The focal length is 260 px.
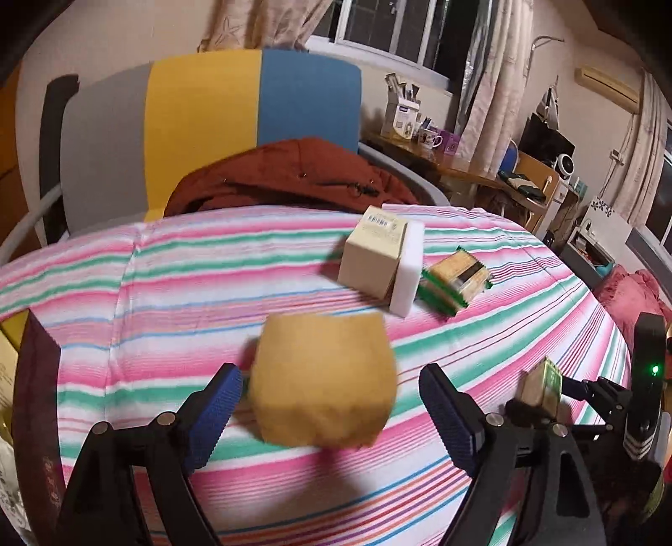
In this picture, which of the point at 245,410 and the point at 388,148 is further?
the point at 388,148

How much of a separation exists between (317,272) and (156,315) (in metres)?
0.164

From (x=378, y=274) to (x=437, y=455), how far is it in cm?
16.2

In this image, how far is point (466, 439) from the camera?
6.3 cm

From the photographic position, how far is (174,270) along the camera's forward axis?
0.227 m

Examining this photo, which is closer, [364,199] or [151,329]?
[151,329]

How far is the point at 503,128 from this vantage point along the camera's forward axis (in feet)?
3.463

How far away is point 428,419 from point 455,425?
0.108 m

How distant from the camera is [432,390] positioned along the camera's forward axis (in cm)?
9.4

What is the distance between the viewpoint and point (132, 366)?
5.81 inches

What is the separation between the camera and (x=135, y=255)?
234mm

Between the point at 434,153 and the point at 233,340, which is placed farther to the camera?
the point at 434,153

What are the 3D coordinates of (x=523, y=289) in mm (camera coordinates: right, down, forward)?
(303, -7, 322)

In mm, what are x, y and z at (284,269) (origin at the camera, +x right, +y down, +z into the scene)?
(-46, -24, 258)

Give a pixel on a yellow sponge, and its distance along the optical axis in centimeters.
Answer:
(326,380), 12.1 centimeters

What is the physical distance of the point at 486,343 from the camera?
0.230 m

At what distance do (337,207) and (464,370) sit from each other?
28.4 cm

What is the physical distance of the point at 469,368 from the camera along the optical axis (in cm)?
20.3
